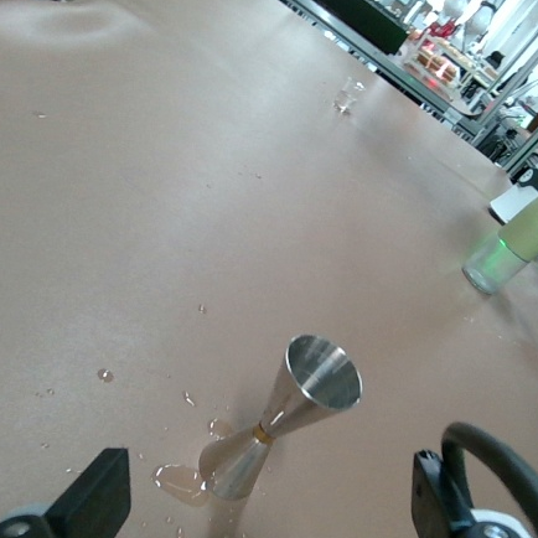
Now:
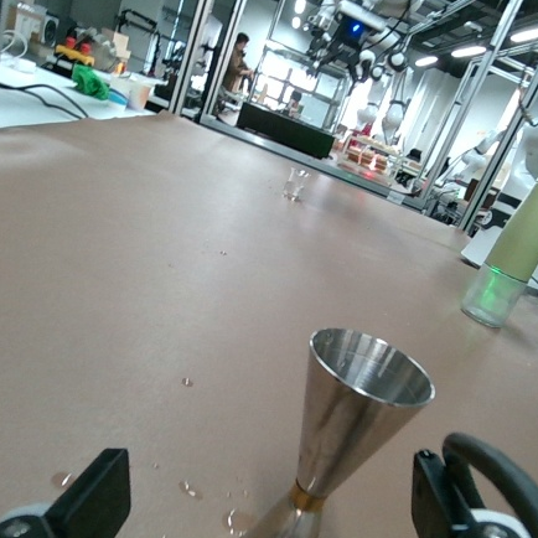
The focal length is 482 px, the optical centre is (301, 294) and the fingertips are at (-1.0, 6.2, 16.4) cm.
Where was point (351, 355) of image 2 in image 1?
[318, 352]
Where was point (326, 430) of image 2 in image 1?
[284, 404]
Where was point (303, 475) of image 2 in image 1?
[264, 421]
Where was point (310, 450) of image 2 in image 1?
[271, 411]
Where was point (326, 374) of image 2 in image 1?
[289, 376]
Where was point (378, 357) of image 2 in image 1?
[336, 360]
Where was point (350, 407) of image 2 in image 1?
[300, 398]
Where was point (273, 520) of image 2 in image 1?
[239, 440]
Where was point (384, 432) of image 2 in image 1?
[320, 420]
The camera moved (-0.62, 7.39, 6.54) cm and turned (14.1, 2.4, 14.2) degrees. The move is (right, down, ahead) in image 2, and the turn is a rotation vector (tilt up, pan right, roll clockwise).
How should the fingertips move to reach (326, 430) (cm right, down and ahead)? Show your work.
In image 1: (284, 404)
Lens distortion: small
Without the rotation = (284, 404) rotated by (-14.1, -2.4, -14.2) degrees = (307, 542)
Parallax in y = 542 − 430 = 112 px
Pixels from centre = 542 − 294 = 248 px
Depth = (focal length × move down − pixels from centre × move ahead) ÷ parallax = (482 × 7.39 − 248 × 6.54) ÷ 112 = (3561.98 − 1621.92) ÷ 112 = 1940.06 ÷ 112 = 17.3 cm
Right of the camera = (x − centre x) × depth ÷ focal length = (326 − 301) × 17.3 ÷ 482 = 0.9 cm
Down from the camera = (y − centre y) × depth ÷ focal length = (430 − 294) × 17.3 ÷ 482 = 4.9 cm
From the fingertips = (right, down, depth) − fingertips = (0.9, 4.9, 17.3) − (-1.0, 6.2, 16.4) = (1.9, -1.3, 0.9) cm
Between the fingers? maybe
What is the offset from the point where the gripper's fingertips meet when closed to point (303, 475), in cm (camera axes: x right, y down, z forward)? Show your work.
In image 1: (264, 421)
Lens distortion: small
Without the rotation = (264, 421) rotated by (-14.1, -2.4, -14.2) degrees = (290, 568)
Parallax in y = 568 − 475 = 93 px
Pixels from centre = 568 − 294 = 274 px
Depth = (focal length × move down − pixels from centre × move ahead) ÷ parallax = (482 × 7.39 − 274 × 6.54) ÷ 93 = (3561.98 − 1791.96) ÷ 93 = 1770.02 ÷ 93 = 19.0 cm
Right of the camera = (x − centre x) × depth ÷ focal length = (303 − 301) × 19.0 ÷ 482 = 0.1 cm
Down from the camera = (y − centre y) × depth ÷ focal length = (475 − 294) × 19.0 ÷ 482 = 7.1 cm
From the fingertips = (right, down, depth) − fingertips = (0.1, 7.1, 19.0) − (-1.0, 6.2, 16.4) = (1.1, 0.9, 2.6) cm
Between the fingers? no
